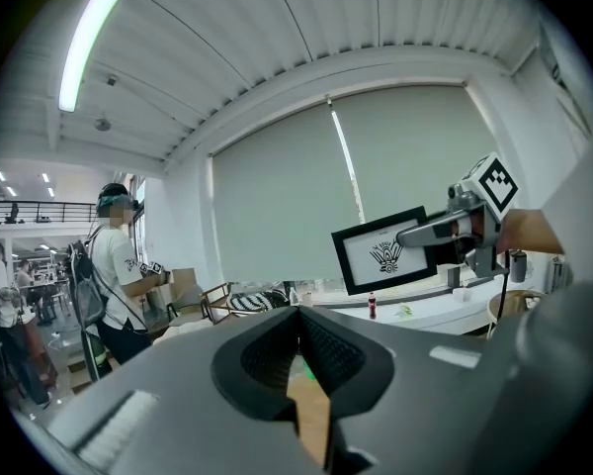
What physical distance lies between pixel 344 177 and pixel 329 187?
16.3 cm

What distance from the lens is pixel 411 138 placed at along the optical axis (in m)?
1.001

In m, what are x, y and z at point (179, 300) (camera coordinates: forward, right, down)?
(1.616, -1.562, 0.836)

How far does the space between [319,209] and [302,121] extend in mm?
1002

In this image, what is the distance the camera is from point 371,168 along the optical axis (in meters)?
1.169

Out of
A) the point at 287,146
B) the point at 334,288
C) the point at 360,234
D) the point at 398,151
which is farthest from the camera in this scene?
the point at 334,288

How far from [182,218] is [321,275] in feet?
6.810

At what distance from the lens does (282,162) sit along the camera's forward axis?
147.2cm

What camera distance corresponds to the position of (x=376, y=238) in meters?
0.198

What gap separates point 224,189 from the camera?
1787mm

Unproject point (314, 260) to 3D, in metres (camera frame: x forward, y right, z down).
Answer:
(1.403, 0.174, 0.223)

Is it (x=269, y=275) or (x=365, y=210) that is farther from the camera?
(x=269, y=275)

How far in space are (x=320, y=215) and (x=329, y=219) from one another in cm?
9.2

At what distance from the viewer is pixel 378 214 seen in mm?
1176

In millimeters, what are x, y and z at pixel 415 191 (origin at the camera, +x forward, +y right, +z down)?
(1043, 1025, -398)

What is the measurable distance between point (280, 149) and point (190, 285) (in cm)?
217.4

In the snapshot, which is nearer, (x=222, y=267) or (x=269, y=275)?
(x=269, y=275)

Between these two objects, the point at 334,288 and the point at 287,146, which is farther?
the point at 334,288

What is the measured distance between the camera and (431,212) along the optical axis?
100.1 cm

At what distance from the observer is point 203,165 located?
5.850ft

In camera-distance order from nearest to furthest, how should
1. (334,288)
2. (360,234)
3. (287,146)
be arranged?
(360,234), (287,146), (334,288)

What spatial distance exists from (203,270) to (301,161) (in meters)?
1.780

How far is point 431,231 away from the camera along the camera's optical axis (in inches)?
5.82
